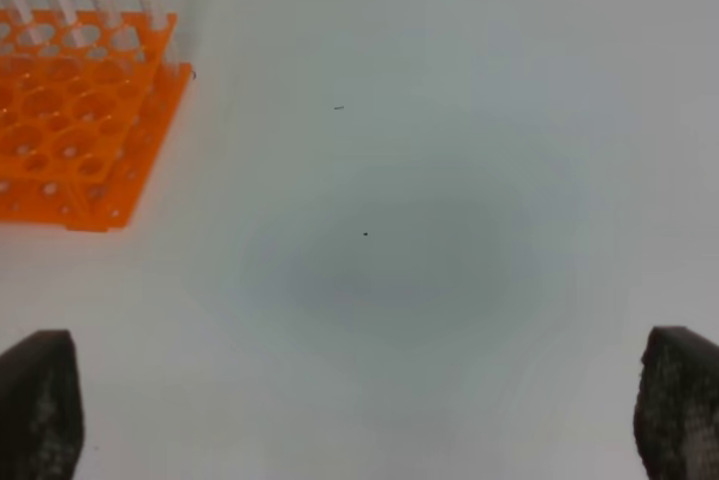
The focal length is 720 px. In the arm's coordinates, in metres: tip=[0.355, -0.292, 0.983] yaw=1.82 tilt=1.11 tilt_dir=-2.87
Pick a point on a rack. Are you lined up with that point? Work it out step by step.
Rack: at (53, 144)
Where the gripper would land if lowered vertically: below the image
Offset right in the image ≈ -0.188 m
Offset up in the image ≈ 0.273 m
Image right, in the arm's axes = (cos(yaw), sin(yaw)) = (cos(1.82), sin(1.82)) = (-0.247, 0.969)
Image up, in the arm's axes = (-sin(yaw), cos(yaw)) = (-0.969, -0.247)
Move = offset right × image right + offset up × image up = -0.188 × (-0.247, 0.969) + 0.273 × (-0.969, -0.247) = (-0.218, -0.250) m
Target = tip + move = (0.355, -0.292) + (-0.218, -0.250) = (0.137, -0.542) m
Length of the move = √((-0.218)² + (-0.250)²) = 0.332 m
Lined up (within 0.02 m)? 0.332 ≥ 0.02, so no
